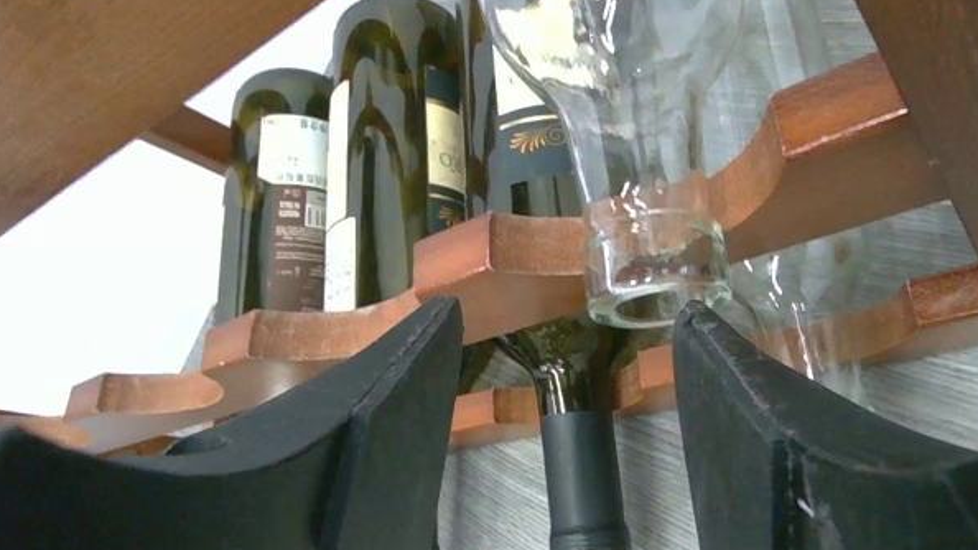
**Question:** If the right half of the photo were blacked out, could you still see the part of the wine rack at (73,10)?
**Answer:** yes

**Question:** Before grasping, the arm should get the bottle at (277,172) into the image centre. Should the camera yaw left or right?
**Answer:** left

